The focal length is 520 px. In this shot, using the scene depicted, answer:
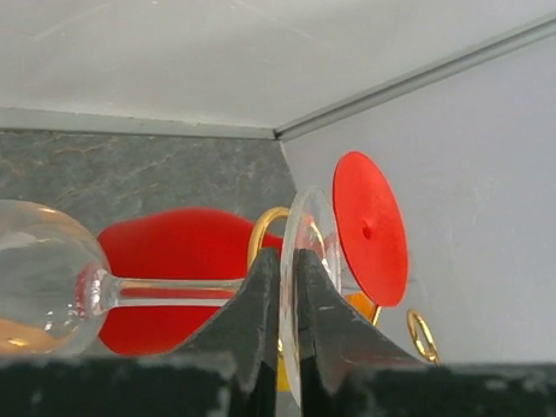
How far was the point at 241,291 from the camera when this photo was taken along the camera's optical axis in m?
0.107

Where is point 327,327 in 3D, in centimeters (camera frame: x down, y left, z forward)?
(2.0, -0.8, 8.8)

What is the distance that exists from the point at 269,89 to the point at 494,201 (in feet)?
1.415

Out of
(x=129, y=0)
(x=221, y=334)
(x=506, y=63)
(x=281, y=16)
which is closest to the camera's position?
(x=221, y=334)

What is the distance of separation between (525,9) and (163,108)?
0.532 metres

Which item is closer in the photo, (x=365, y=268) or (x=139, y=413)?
(x=139, y=413)

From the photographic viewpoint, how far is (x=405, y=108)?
3.018ft

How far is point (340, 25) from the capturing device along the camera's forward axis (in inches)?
22.54

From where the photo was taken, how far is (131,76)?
537 millimetres

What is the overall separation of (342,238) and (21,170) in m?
0.385

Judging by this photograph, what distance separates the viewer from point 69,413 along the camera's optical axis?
0.032m

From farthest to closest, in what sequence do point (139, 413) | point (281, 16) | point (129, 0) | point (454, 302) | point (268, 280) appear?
point (454, 302) → point (281, 16) → point (129, 0) → point (268, 280) → point (139, 413)

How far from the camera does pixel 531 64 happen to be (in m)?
0.819

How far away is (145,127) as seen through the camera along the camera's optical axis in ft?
2.192

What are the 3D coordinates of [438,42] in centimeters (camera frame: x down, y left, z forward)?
(-24.9, -24.1, 75.9)

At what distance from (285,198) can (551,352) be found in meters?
0.520

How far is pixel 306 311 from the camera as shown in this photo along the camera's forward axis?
0.096m

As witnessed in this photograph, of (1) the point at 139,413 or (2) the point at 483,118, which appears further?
(2) the point at 483,118

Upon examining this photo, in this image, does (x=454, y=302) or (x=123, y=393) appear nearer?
(x=123, y=393)

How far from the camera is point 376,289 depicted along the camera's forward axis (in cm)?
23.4

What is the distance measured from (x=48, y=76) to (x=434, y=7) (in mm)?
437

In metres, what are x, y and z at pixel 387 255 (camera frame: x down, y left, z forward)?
(0.023, -0.053, 0.253)

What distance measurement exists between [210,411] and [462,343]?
96.8 cm
